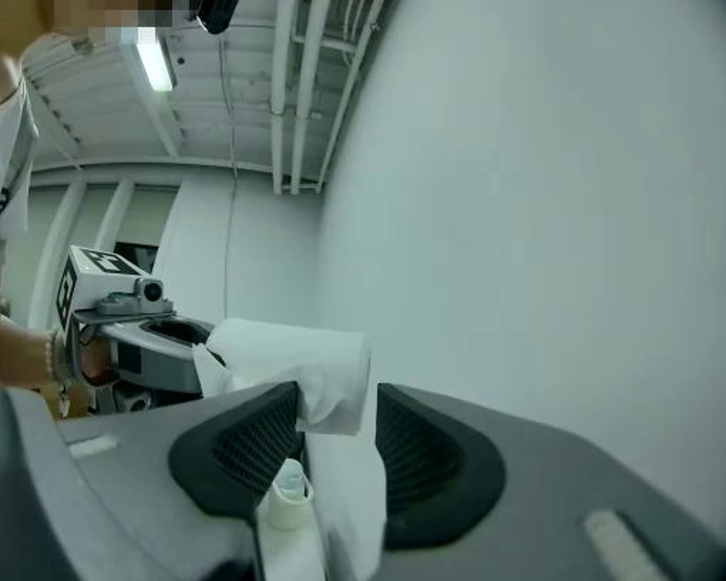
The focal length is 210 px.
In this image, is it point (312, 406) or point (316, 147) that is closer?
point (312, 406)

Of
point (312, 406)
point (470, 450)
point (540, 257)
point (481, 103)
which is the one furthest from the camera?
point (481, 103)

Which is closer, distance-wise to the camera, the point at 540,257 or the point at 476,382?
the point at 540,257

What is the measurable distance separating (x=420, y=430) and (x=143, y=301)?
231 mm

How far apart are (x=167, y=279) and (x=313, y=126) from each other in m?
1.888

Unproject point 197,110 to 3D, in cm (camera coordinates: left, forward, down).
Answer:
(136.8, 116.0, -153.2)

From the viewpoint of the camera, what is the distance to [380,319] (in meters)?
0.446

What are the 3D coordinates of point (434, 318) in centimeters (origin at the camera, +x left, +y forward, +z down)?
(-9.2, 27.2, 3.6)

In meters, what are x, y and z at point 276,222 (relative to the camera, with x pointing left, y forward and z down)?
(0.834, 1.933, -0.662)

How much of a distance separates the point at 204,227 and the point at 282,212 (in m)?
0.795

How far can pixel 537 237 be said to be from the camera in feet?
0.478

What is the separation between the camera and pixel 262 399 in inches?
3.26

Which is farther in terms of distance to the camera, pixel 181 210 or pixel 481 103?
pixel 181 210

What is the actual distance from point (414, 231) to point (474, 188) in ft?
0.433

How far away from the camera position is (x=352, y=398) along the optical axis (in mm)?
104

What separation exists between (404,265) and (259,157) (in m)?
2.203

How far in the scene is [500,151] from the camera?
0.576 ft

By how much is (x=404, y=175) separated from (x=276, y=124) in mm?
1411

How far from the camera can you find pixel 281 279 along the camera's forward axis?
1821 mm

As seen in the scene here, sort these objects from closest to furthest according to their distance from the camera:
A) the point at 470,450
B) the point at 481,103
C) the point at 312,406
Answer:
the point at 470,450 < the point at 312,406 < the point at 481,103

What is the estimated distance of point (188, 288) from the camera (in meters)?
1.564

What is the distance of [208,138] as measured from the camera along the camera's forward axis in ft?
4.834

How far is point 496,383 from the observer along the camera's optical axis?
17.1cm
